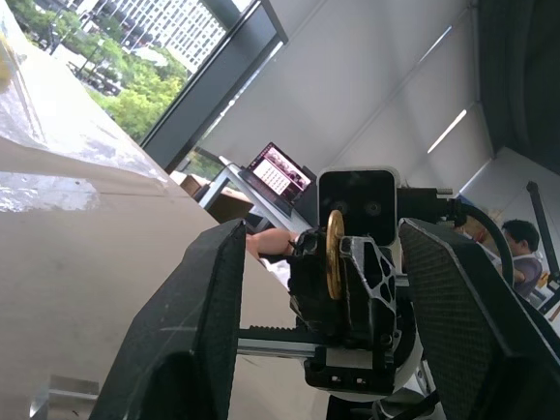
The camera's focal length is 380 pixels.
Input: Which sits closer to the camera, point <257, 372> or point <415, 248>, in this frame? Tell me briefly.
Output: That would be point <415, 248>.
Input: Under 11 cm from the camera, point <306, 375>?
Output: No
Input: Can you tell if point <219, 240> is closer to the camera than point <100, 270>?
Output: Yes
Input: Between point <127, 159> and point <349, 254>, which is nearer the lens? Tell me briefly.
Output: The nearer one is point <349, 254>.
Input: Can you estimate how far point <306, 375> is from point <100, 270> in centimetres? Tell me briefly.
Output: About 27.4 cm.
